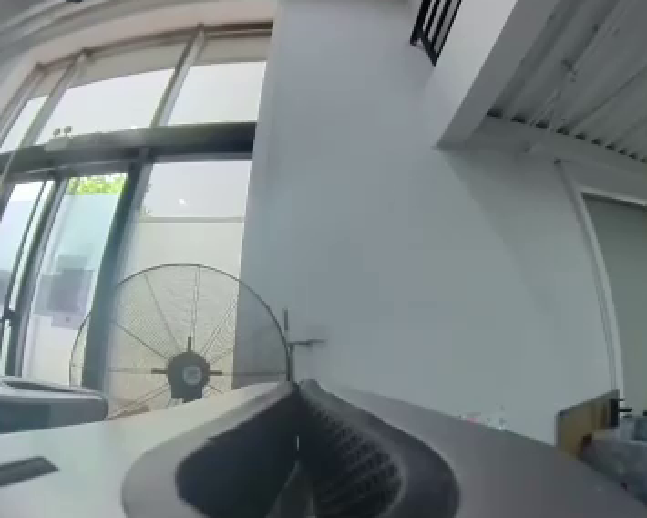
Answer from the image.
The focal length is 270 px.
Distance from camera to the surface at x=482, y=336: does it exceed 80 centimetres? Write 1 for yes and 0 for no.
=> 1
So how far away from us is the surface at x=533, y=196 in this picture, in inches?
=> 70.8 inches
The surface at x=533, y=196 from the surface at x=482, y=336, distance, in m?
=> 1.187 metres
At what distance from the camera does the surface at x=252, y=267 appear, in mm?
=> 1391 millimetres
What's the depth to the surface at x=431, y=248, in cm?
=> 154.3 centimetres
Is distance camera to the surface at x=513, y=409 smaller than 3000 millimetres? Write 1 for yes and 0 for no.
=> 1
